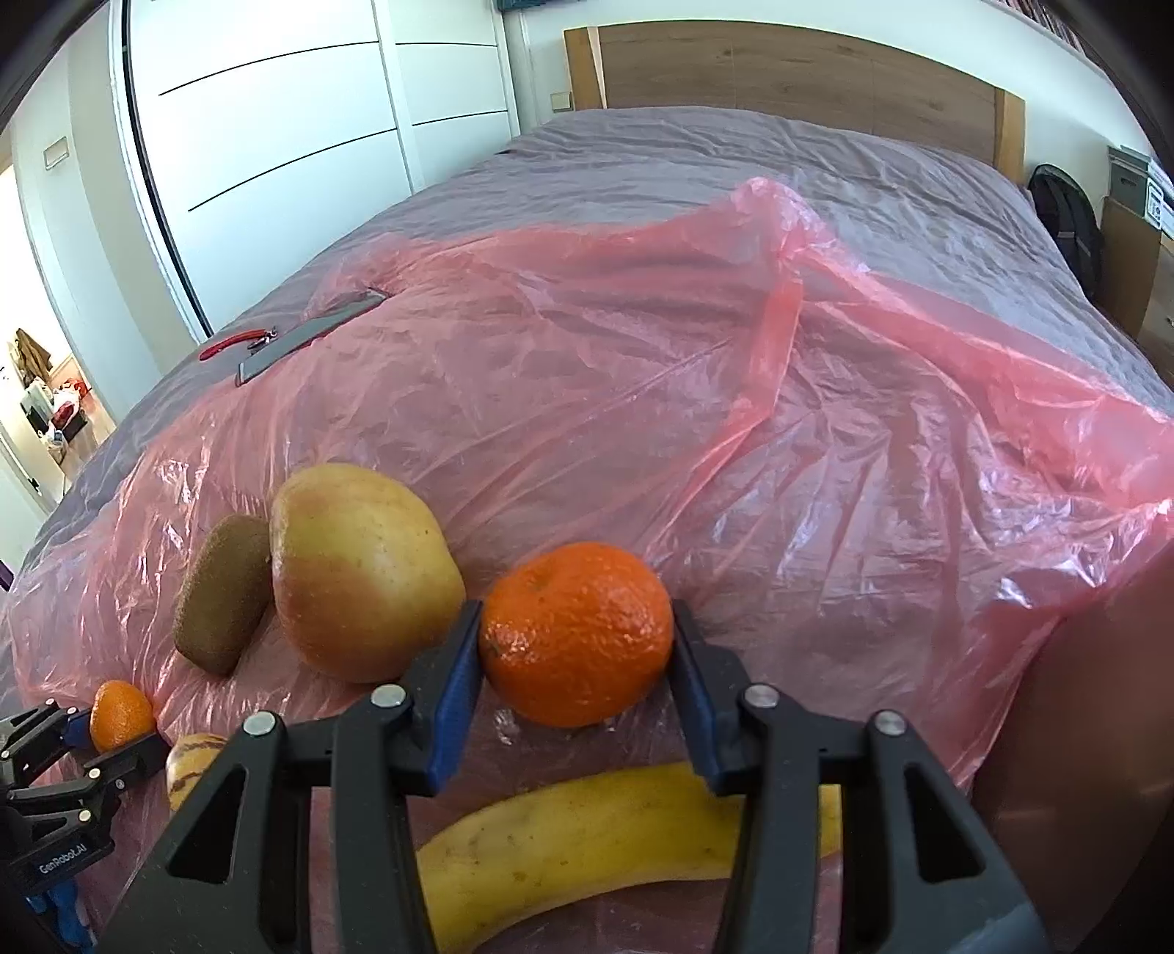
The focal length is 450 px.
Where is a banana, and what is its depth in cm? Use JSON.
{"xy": [544, 849], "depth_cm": 7.5}
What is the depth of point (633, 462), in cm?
16.3
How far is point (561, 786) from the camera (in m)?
0.093
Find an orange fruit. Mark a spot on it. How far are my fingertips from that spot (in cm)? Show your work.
Where the fingertips would meet: at (577, 617), depth ~ 12.9 cm
Orange fruit: at (577, 630), depth ~ 8.9 cm
Forward = object depth - fingertip depth = 8.9 - 12.9 = -4.0 cm
Right of the fingertips ~ 0.0 cm
Down from the fingertips ~ -0.9 cm
Straight-line distance = sqrt(forward**2 + right**2 + down**2) = sqrt((-4.0)**2 + 0.0**2 + (-0.9)**2) = 4.1 cm
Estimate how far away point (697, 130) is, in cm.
81.1
